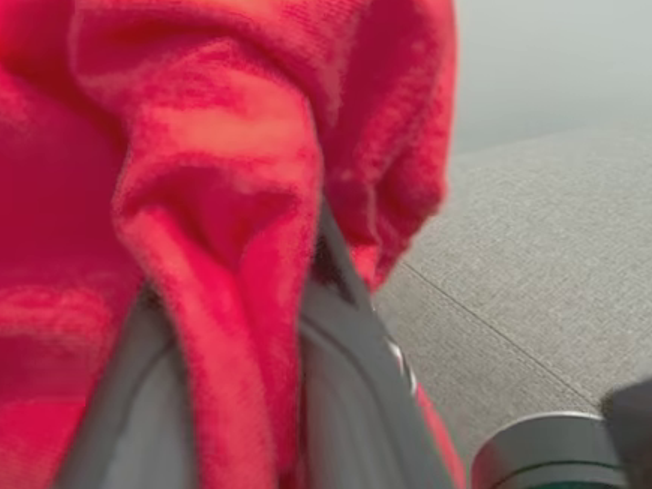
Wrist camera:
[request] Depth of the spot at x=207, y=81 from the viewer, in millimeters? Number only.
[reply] 80
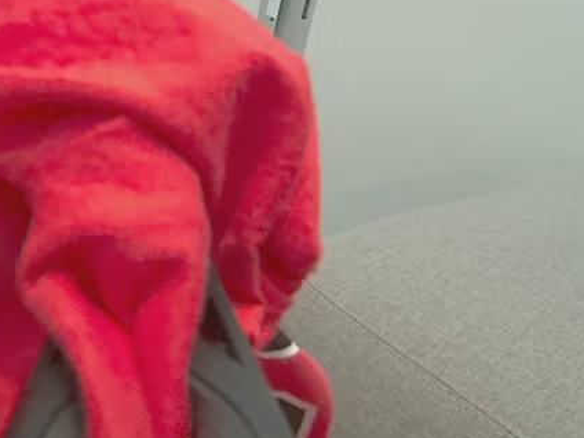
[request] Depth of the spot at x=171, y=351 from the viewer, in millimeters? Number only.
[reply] 76
